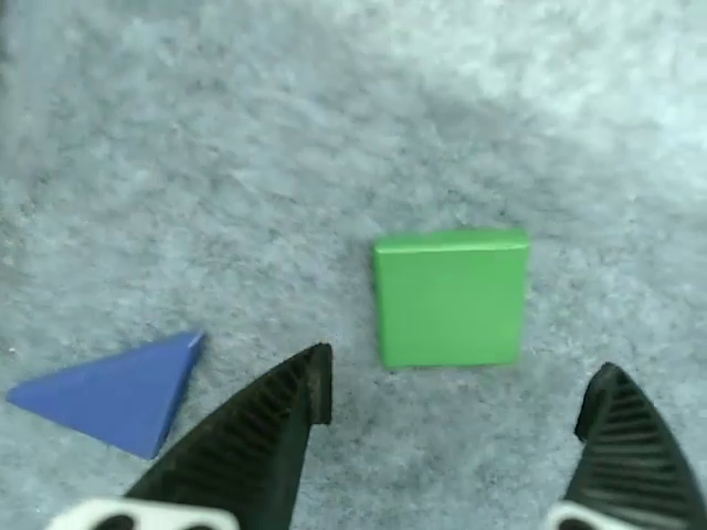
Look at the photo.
### please estimate depth for the spot at (209, 94)
I need it in mm. A rough figure will do.
Estimated at 109 mm.

### Give the 3D distance separating the dark blue triangle at (117, 392) and the green square at (451, 296). I need it in mm. A rough figure will do.
Somewhere around 95 mm.

### Give the depth of the green square at (451, 296) relative to the camera. I need it in mm. A rough figure will do.
Close to 118 mm.

### So how far away from us is the dark blue triangle at (117, 392) in this picture, in mm? A rough figure will do.
138 mm, roughly.

### What distance is the spot at (284, 78) from the camera at, in mm? A rough figure will do.
About 107 mm.

### The spot at (277, 122): less than 60 mm from camera? (yes/no)
No.

